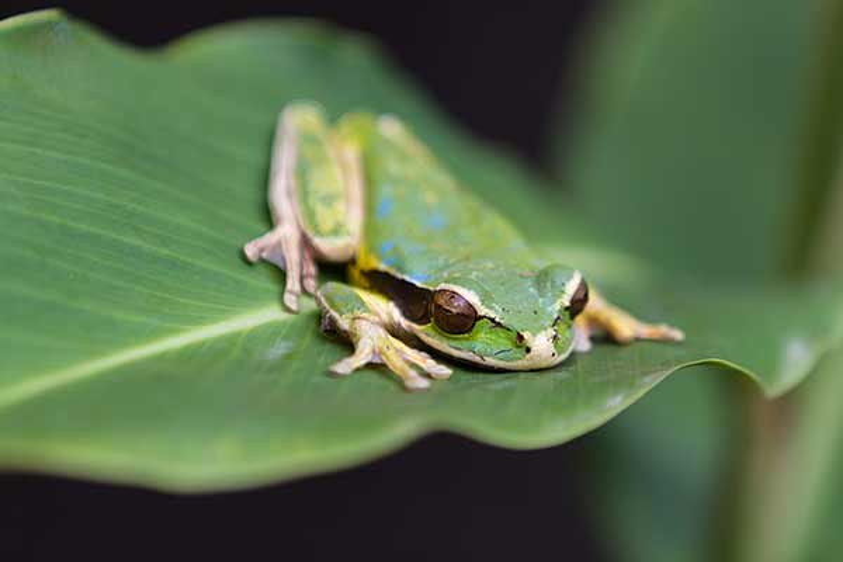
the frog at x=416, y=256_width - 1.0 inches
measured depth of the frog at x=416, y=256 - 6.8 inches
